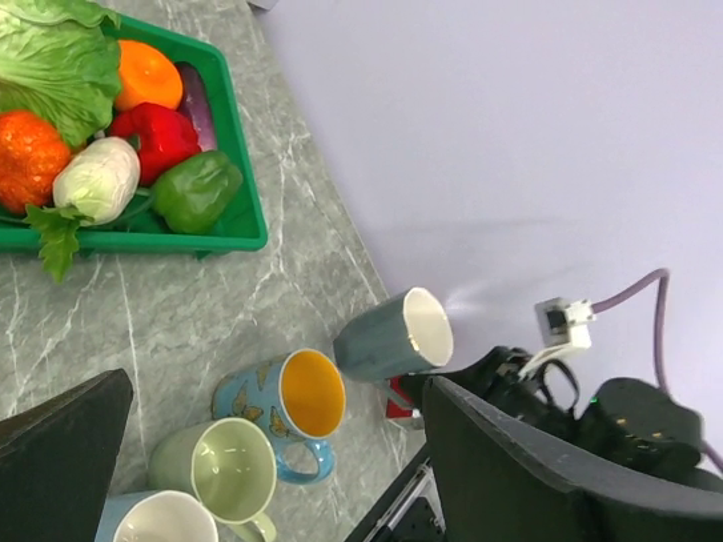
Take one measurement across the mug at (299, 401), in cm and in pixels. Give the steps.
Real size ≈ 9.3 cm
Opposite edges: (268, 435), (333, 365)
Size in pixels = sqrt((333 - 268)^2 + (435 - 365)^2) = 96 px
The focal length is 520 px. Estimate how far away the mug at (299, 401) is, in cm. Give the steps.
Distance = focal length * real size / size in pixels = 520 * 9.3 / 96 = 50.4 cm
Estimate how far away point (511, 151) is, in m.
0.660
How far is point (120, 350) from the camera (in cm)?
49.1
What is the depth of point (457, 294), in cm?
77.9
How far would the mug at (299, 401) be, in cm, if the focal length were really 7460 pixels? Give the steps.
Distance = focal length * real size / size in pixels = 7460 * 9.3 / 96 = 722.7 cm
